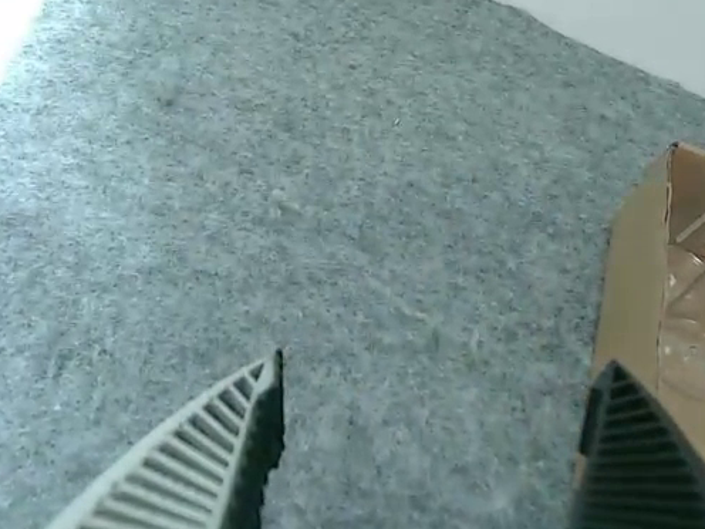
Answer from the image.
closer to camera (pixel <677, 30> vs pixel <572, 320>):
pixel <572, 320>
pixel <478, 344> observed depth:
260 millimeters
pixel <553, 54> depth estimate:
423 millimeters
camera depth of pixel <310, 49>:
370 millimeters
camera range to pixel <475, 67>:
393 millimeters
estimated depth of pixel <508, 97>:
381 millimeters
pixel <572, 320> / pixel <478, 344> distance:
50 millimeters
